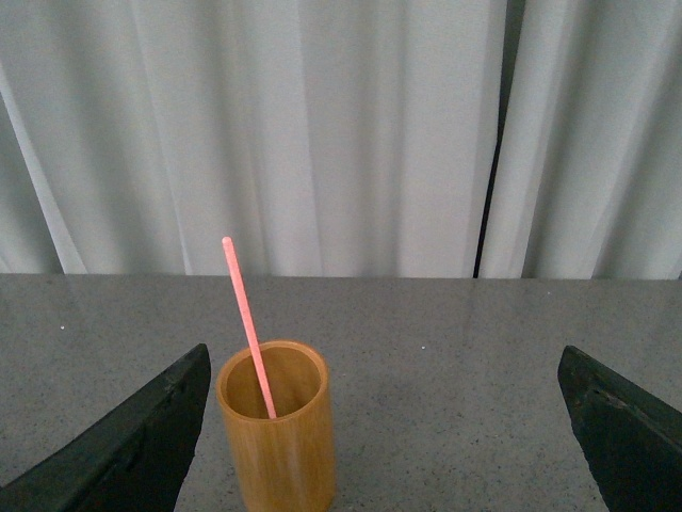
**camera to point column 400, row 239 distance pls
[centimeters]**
63.6 centimeters

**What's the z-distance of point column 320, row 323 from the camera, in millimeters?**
559 millimeters

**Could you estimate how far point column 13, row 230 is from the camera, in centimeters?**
65.4 centimeters

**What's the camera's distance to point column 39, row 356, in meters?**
0.512 meters

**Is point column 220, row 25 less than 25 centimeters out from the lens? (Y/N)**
N

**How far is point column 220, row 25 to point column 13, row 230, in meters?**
0.457 meters

